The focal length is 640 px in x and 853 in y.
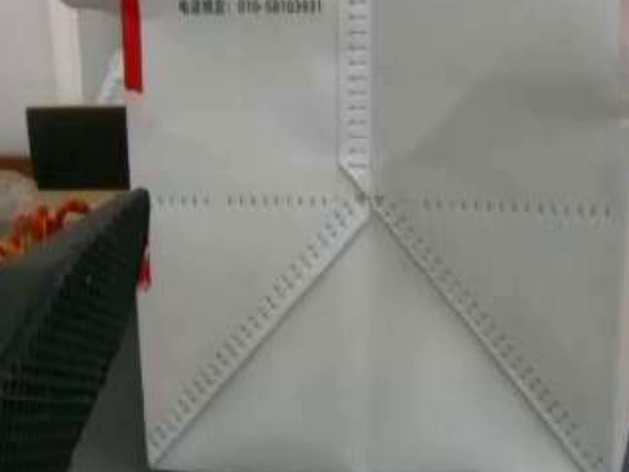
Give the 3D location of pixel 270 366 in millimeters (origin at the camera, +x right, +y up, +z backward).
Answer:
(-17, -39, -257)

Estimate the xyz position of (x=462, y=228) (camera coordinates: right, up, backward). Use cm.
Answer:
(5.5, 0.2, -23.1)

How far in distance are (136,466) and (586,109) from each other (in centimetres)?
21.1

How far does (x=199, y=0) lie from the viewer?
0.240m

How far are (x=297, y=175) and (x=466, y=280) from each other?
0.070 meters

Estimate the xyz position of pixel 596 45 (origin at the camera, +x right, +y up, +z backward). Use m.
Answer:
(0.095, 0.048, -0.206)

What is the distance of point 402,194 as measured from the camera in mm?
236

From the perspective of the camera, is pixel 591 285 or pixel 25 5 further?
pixel 25 5

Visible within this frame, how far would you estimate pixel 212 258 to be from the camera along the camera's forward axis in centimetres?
25.6

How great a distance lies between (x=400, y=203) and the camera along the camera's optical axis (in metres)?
0.237

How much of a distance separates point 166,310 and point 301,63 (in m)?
0.094

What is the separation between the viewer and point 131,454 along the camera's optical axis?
0.289m

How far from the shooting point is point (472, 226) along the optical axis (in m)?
0.230

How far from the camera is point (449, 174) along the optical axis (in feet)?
0.751

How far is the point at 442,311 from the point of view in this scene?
23.8cm

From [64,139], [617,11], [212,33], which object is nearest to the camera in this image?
[617,11]

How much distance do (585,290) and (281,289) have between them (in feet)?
0.371

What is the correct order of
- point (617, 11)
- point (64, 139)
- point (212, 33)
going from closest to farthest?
1. point (617, 11)
2. point (212, 33)
3. point (64, 139)

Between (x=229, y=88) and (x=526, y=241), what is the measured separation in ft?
0.389

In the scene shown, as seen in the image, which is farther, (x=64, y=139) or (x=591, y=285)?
(x=64, y=139)

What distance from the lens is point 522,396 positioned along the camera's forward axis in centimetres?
23.5

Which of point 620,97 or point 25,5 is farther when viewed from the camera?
point 25,5

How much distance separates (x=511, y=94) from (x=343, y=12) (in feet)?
0.214
